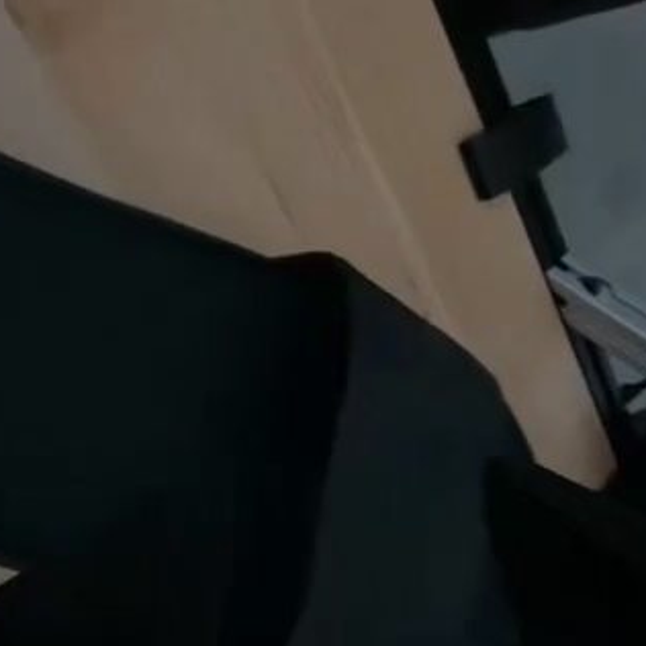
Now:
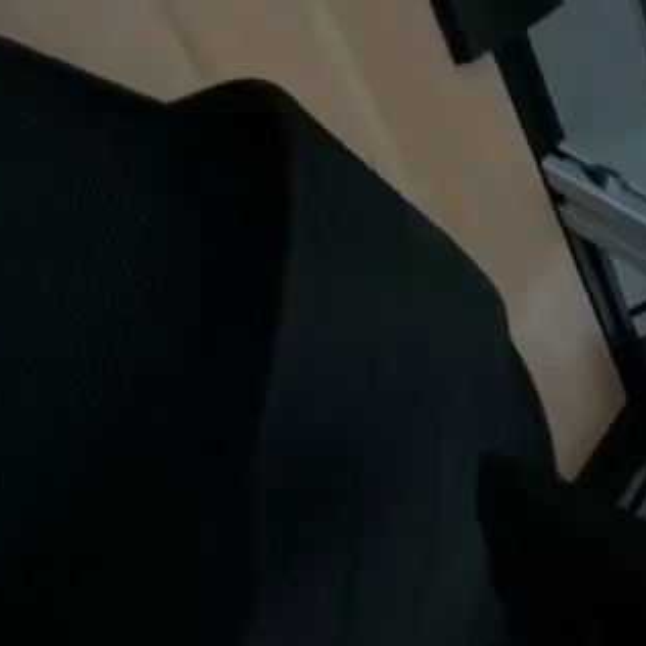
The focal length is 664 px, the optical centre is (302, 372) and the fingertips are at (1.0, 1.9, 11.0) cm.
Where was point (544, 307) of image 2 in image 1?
[546, 389]
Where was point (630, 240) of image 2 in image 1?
[618, 340]
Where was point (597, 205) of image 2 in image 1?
[591, 310]
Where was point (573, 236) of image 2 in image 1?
[573, 332]
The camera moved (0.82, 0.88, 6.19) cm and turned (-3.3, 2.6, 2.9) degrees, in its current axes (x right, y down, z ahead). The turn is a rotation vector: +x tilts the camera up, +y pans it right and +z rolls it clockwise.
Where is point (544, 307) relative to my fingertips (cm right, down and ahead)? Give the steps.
Match in image 1: (546, 389)
Lens distortion: small
With the camera's turn undone = (546, 389) rotated by (3.3, -2.6, -2.9) degrees = (512, 339)
Disparity in x = 512 - 544 = -32 px
Pixels from centre = 512 - 302 = 210 px
Depth = (focal length * move right - pixels from centre * move ahead) / disparity = (664 * 0.82 - 210 * 6.19) / (-32) = (544.48 - 1299.9) / (-32) = -755.42 / (-32) = 23.6 cm
Right of the camera = (x - centre x) * depth / focal length = (544 - 302) * 23.6 / 664 = 8.6 cm
Down from the camera = (y - centre y) * depth / focal length = (307 - 372) * 23.6 / 664 = -2.3 cm
Offset = (right, down, depth) - fingertips = (8.6, -2.3, 23.6) - (1.0, 1.9, 11.0) = (7.6, -4.2, 12.6) cm
Would the fingertips close on that exact spot? no
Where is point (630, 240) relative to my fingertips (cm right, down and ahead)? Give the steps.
Match in image 1: (618, 340)
Lens distortion: small
With the camera's turn undone = (618, 340) rotated by (3.3, -2.6, -2.9) degrees = (580, 288)
Disparity in x = 580 - 630 = -50 px
Pixels from centre = 580 - 302 = 278 px
Depth = (focal length * move right - pixels from centre * move ahead) / disparity = (664 * 0.82 - 278 * 6.19) / (-50) = (544.48 - 1720.82) / (-50) = -1176.34 / (-50) = 23.5 cm
Right of the camera: about 11.8 cm
Down from the camera: about -4.8 cm
Offset = (right, down, depth) - fingertips = (11.8, -4.8, 23.5) - (1.0, 1.9, 11.0) = (10.8, -6.7, 12.5) cm
Would the fingertips close on that exact spot? no
